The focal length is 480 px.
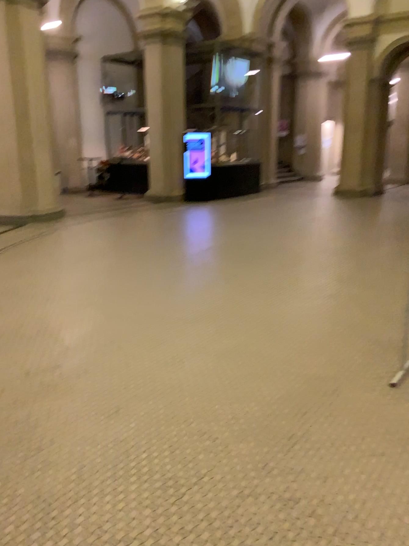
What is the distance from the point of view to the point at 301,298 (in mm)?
4651

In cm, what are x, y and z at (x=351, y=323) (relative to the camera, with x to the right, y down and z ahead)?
(122, 42, 404)

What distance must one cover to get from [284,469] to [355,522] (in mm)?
397

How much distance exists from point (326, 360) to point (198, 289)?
1875 mm

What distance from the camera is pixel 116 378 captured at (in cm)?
315

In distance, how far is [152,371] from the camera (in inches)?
128

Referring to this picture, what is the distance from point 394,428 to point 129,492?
1435 millimetres

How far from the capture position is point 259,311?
4.33 metres

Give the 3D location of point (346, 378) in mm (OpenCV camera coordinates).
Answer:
(920, 681, 3141)

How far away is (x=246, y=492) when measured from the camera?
84.1 inches

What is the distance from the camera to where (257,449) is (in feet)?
7.98

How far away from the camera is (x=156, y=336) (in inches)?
150

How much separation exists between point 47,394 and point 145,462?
939 mm

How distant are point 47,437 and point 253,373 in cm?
134

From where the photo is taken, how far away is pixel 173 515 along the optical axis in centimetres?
201

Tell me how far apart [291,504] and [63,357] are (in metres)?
1.98

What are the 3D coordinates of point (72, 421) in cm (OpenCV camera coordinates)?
(-73, 82, 267)

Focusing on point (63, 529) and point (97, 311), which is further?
point (97, 311)

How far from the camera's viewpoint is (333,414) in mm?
2730
